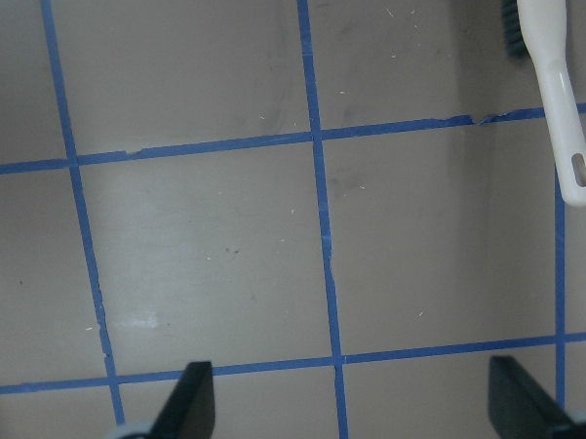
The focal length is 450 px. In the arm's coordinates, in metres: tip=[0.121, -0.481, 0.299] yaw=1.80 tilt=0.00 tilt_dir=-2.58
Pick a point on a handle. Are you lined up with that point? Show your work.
Handle: at (575, 173)
Going straight down, the gripper lands at: (328, 233)
Offset right in the image ~ 0.202 m
Offset up in the image ~ 0.059 m
Image right, in the arm's axes = (cos(yaw), sin(yaw)) = (cos(1.80), sin(1.80)) = (-0.227, 0.974)
Image up, in the arm's axes = (-sin(yaw), cos(yaw)) = (-0.974, -0.227)
Move = offset right * image right + offset up * image up = 0.202 * (-0.227, 0.974) + 0.059 * (-0.974, -0.227) = (-0.103, 0.183) m
Target = tip + move = (0.121, -0.481) + (-0.103, 0.183) = (0.018, -0.298) m
Length of the move = sqrt((-0.103)**2 + 0.183**2) = 0.210 m
Lined up (within 0.02 m)? 0.210 >= 0.02, so no
